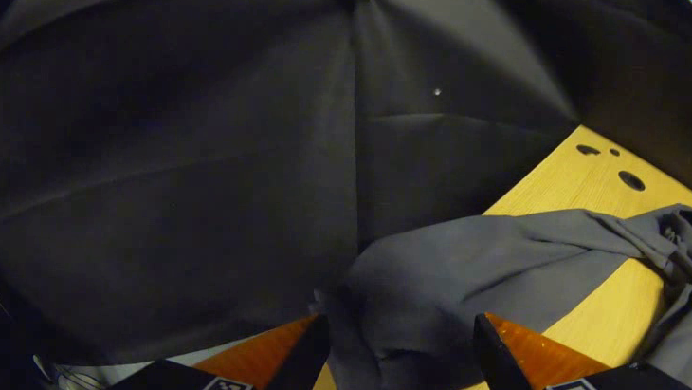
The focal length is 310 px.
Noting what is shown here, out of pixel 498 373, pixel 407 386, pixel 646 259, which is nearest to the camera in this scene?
pixel 498 373

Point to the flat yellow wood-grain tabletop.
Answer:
[548,204]

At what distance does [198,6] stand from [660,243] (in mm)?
696

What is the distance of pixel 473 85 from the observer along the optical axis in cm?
51.9

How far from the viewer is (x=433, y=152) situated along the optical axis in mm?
615

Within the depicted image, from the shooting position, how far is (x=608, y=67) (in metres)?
0.332

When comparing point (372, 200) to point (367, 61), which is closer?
point (367, 61)

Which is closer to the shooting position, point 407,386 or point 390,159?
point 407,386

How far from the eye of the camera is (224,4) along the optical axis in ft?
1.072

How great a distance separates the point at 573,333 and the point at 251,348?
25.1cm

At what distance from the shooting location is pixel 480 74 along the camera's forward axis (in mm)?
499

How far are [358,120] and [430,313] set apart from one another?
437 mm

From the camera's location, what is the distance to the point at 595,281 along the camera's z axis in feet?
0.698

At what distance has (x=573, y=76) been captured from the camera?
0.411 m

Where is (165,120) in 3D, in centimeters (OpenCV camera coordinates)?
(-28.5, -12.4, 39.6)

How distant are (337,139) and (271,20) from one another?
0.273 m

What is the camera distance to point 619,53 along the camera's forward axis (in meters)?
0.292

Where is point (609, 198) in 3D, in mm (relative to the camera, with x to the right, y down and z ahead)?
(378, 10, 319)
